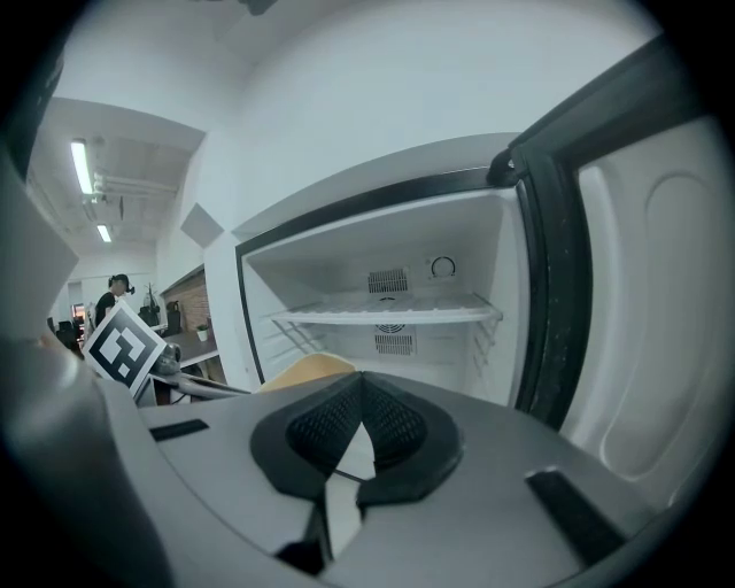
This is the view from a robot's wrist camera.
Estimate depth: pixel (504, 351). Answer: About 5.8in from the camera.
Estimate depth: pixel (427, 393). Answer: About 3.0in from the camera.
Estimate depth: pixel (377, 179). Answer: About 20.4in from the camera.
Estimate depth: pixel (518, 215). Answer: About 4.2in from the camera.
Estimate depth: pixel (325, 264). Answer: About 16.8in from the camera.
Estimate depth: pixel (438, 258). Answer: About 13.1in from the camera.
